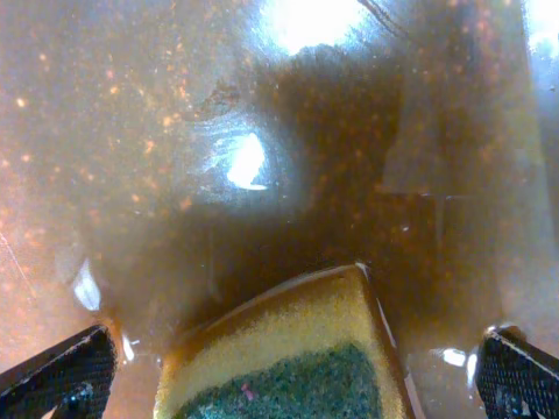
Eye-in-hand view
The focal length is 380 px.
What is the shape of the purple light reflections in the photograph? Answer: The light reflections are white rather than purple, and they form irregular bright patches.
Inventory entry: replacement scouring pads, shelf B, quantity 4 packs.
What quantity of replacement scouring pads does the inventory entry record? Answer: The inventory entry records a quantity of 4 packs.
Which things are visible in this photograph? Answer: A sponge, two dark gripper fingertips and a glossy surface.
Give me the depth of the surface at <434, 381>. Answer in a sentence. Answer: The picture puts the surface at <434, 381> at a depth of 9.7 cm.
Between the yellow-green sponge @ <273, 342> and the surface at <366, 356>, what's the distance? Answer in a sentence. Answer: A string stretched from the yellow-green sponge @ <273, 342> to the surface at <366, 356> would measure 2.0 cm.
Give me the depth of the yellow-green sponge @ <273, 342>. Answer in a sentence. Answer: The yellow-green sponge @ <273, 342> has a depth from the camera of 8.2 cm.
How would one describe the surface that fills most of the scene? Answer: It is a shiny brown surface with lighter speckles.
